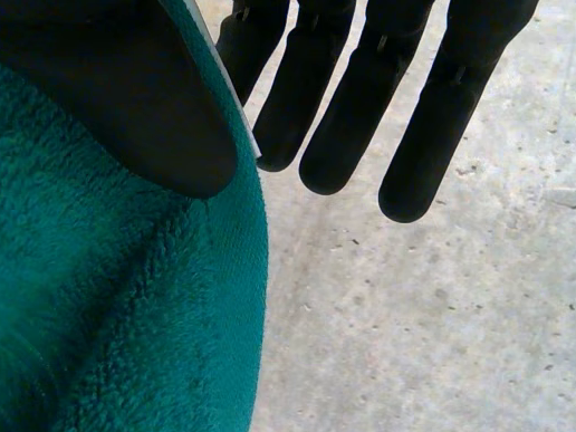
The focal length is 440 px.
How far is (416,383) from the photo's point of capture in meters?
0.561

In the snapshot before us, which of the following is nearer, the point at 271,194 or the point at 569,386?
the point at 569,386

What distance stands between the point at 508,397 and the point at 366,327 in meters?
0.180

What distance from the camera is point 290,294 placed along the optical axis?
62.8 cm

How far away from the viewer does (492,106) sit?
0.602 m

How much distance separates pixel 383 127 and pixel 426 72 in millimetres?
102

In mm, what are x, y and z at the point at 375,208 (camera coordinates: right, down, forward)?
(121, -11, 618)

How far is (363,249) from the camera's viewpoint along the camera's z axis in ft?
2.008

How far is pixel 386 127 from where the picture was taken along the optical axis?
0.637 m

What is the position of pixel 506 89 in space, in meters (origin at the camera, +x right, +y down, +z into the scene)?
(0.295, -0.171, 0.602)

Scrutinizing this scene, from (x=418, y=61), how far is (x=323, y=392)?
1.589ft

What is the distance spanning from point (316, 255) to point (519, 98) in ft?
1.128

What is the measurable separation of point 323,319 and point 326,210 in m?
0.153

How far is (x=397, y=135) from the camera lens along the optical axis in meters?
0.630

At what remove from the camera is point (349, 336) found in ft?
1.948

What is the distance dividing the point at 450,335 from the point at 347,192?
229 mm

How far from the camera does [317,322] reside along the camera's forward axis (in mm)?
610

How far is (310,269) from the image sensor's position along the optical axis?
62.6 centimetres

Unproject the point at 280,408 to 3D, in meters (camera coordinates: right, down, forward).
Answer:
(-0.010, 0.260, 0.600)
